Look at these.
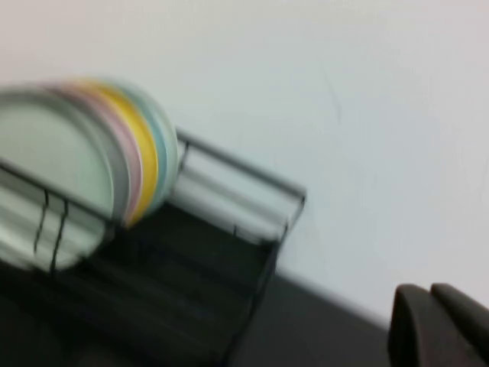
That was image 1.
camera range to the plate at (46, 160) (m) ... 0.490
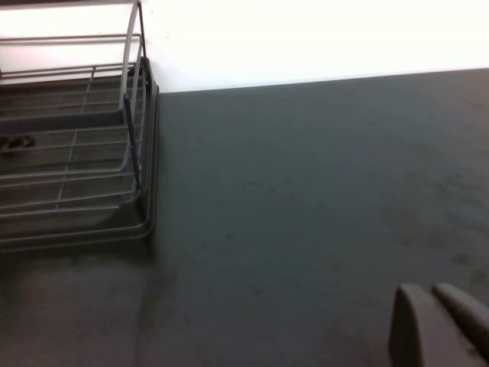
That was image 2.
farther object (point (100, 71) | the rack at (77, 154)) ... point (100, 71)
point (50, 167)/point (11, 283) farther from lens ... point (50, 167)
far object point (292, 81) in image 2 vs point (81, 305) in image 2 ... point (292, 81) in image 2
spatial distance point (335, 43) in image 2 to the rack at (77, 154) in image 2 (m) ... 0.369
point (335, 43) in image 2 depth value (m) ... 0.634
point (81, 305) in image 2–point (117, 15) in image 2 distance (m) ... 0.385
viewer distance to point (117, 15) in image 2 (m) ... 0.590
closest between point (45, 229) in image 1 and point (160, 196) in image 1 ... point (45, 229) in image 1
